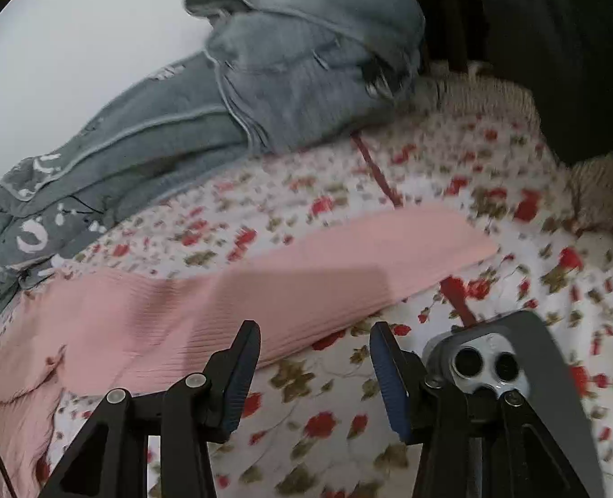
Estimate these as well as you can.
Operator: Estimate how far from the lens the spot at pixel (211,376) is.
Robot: 7.9 centimeters
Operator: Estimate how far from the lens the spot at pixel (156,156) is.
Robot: 34.7 centimeters
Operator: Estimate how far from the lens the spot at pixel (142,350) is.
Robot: 15.7 centimeters
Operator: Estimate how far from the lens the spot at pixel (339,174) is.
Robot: 28.9 centimeters
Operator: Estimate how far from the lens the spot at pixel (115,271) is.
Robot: 16.5 centimeters
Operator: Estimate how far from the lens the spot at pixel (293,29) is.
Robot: 28.2 centimeters
